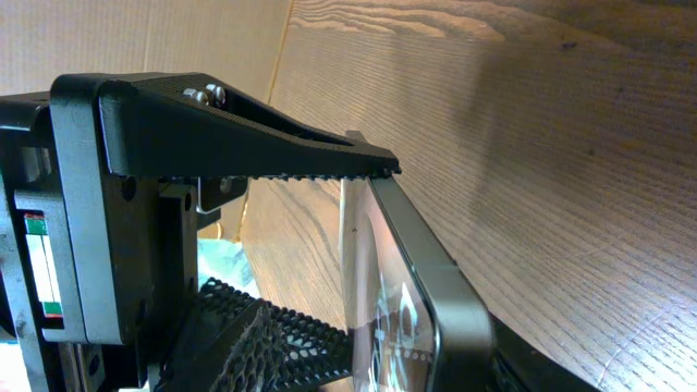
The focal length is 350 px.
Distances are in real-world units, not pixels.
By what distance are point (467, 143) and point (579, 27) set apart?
0.090 m

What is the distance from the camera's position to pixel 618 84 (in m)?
0.170

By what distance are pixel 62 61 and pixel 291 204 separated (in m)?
0.437

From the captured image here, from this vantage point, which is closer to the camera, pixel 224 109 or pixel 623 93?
pixel 224 109

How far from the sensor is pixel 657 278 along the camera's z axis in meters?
0.149

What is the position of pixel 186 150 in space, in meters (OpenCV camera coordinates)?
(-0.037, -0.010, 0.083)

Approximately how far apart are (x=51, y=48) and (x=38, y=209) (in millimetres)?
655

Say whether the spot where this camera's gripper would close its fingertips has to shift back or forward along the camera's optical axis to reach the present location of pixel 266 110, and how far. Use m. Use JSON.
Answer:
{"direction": "forward", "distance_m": 0.030}

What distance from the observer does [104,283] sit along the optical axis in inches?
3.42

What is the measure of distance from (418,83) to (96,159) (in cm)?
26.9

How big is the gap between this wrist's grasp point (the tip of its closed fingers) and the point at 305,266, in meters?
0.374

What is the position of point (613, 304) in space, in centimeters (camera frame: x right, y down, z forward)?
(12.3, 5.0, 16.1)

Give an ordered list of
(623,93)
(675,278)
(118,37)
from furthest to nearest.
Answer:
(118,37)
(623,93)
(675,278)

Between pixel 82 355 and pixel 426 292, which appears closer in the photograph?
pixel 426 292

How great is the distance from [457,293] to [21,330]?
0.341 feet

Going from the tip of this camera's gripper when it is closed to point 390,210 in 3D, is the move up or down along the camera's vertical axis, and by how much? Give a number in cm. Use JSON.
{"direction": "up", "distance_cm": 3.0}

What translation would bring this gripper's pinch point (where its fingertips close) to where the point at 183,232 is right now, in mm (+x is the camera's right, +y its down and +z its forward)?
(-58, -21, 33)

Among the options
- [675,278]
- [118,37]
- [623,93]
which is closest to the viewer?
[675,278]

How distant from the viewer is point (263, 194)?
0.664 metres

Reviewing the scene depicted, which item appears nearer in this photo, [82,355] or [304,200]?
[82,355]

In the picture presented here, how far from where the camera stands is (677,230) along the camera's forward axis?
0.145 meters

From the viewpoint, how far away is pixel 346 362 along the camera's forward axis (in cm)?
13.8

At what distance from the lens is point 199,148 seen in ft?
0.276

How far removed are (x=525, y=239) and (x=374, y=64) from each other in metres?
0.244

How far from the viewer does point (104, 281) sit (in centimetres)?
8.7

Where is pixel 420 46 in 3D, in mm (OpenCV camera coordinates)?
(66, -129, 306)

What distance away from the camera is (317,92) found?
0.493 meters
